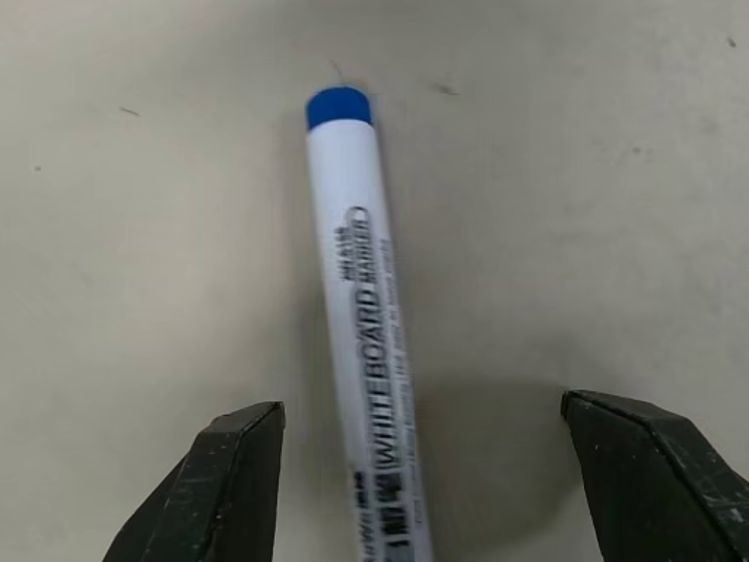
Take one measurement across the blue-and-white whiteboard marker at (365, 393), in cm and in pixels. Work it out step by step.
True span ≈ 1.4 cm
Endpoints: (336, 397), (411, 387)
Span in pixels = √((411 − 336)² + (397 − 387)²) = 76 px
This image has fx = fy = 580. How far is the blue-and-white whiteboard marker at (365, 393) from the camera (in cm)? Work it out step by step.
Depth = focal length × true span ÷ span in pixels = 580 × 1.4 ÷ 76 = 10.7 cm
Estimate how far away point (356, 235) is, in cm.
10.6
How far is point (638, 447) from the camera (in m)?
0.078
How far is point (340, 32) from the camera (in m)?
0.118
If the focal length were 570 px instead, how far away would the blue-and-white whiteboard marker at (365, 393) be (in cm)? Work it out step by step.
Depth = focal length × true span ÷ span in pixels = 570 × 1.4 ÷ 76 = 10.5 cm
